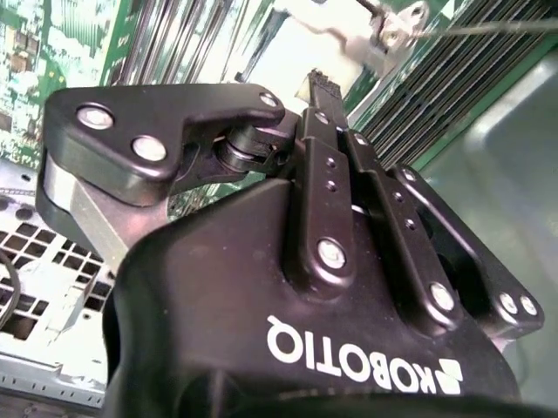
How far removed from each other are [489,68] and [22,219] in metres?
0.314

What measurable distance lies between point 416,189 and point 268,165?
1.83 inches

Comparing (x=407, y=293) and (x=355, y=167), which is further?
(x=355, y=167)

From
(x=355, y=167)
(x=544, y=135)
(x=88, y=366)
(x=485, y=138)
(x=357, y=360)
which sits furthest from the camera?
(x=88, y=366)

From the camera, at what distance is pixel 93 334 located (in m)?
0.187

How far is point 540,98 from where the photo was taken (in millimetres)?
160

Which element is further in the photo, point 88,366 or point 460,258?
point 88,366

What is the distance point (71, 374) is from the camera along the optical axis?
0.716 ft

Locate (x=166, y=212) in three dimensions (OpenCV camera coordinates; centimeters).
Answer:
(-2.4, 0.1, 7.5)

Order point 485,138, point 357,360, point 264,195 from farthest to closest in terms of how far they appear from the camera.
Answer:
point 485,138, point 264,195, point 357,360

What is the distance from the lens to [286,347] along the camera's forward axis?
53 millimetres

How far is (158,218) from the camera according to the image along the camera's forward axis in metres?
0.072

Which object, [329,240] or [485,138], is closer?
[329,240]

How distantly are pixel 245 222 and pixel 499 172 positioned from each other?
145 millimetres

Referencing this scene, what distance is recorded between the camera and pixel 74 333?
7.34 inches

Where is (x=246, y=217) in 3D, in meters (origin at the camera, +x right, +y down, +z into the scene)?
(-0.006, 0.002, 0.070)

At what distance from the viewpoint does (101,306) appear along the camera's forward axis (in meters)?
0.244

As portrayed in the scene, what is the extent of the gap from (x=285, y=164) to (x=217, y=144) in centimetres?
2.2

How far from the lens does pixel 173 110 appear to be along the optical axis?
8.2 cm

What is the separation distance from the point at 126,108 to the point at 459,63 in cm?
15.3

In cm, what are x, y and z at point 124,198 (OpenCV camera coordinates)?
(-3.1, -0.2, 6.9)

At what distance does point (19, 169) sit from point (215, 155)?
0.665 ft

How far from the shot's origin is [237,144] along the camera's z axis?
0.343 ft
